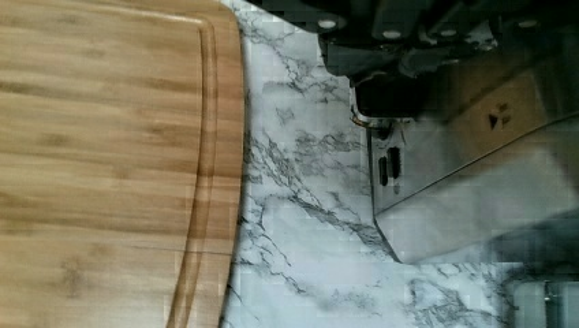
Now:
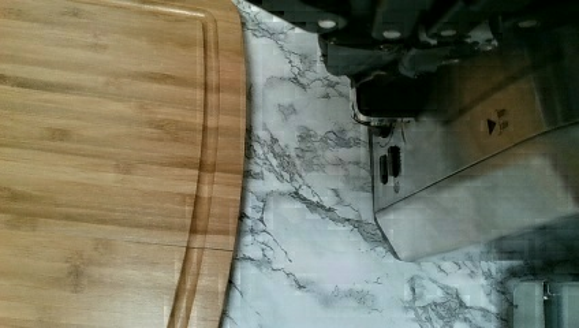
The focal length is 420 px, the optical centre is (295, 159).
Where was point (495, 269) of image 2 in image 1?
[495, 272]
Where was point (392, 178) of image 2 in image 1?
[392, 179]
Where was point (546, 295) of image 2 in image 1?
[548, 296]
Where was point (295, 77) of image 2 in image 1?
[293, 82]
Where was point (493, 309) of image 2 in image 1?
[494, 312]
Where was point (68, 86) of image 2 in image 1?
[66, 91]
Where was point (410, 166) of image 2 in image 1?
[410, 166]
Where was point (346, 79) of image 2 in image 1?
[344, 82]
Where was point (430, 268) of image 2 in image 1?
[431, 271]
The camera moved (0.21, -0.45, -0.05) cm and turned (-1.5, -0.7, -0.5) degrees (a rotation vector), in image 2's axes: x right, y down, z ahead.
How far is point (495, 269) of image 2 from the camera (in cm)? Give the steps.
In image 1: (495, 272)
Lens distortion: small
With the camera's turn undone = (495, 272) rotated by (1.5, 0.7, 0.5) degrees = (499, 263)
Disparity in y = 263 - 269 = -6 px, too small to triangulate
Estimated depth: about 27.2 cm
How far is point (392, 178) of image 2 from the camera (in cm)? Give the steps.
In image 1: (392, 179)
Lens distortion: small
With the camera's turn undone = (392, 179) rotated by (1.5, 0.7, 0.5) degrees = (397, 169)
Disparity in y = 169 - 178 = -9 px, too small to triangulate
Estimated depth: about 22.1 cm
